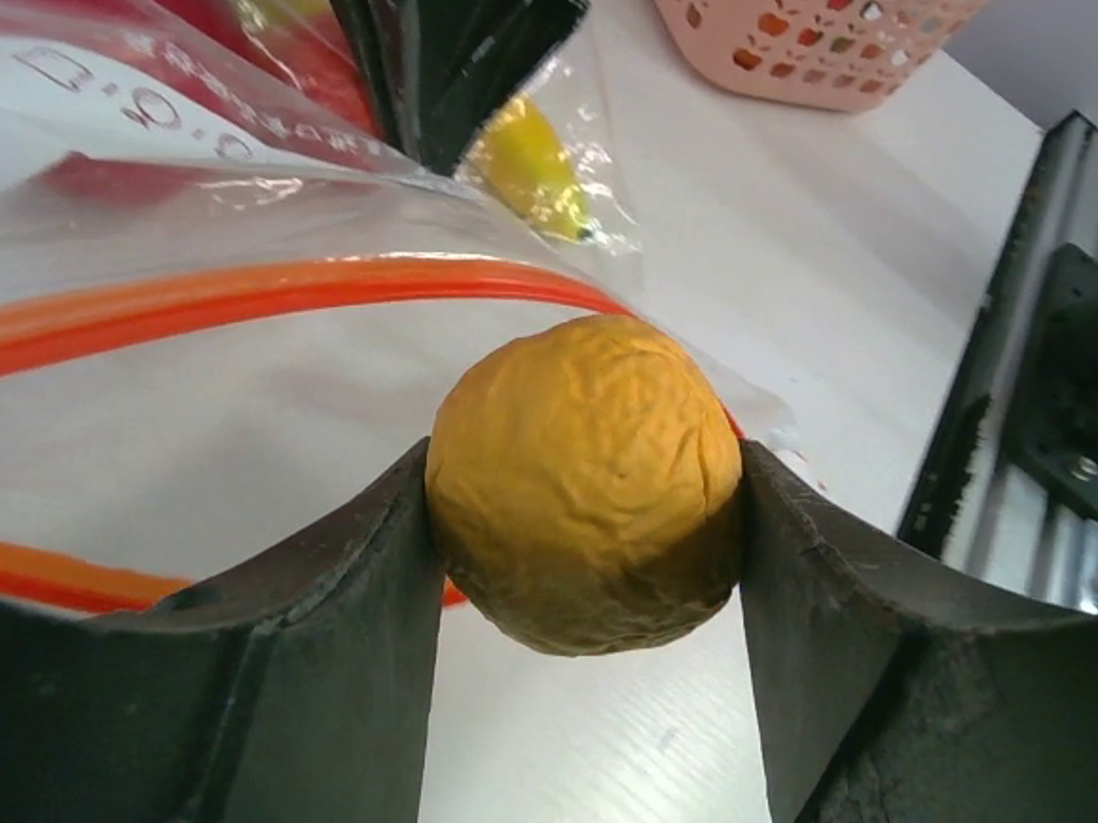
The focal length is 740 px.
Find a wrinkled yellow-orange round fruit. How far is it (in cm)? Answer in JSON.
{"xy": [585, 461], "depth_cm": 10.7}
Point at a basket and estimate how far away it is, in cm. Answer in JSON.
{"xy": [808, 8], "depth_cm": 35.4}
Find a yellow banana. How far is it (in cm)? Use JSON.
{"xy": [520, 158], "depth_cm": 28.4}
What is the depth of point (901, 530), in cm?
29.4
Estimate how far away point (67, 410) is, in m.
0.20
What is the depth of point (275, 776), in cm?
6.7
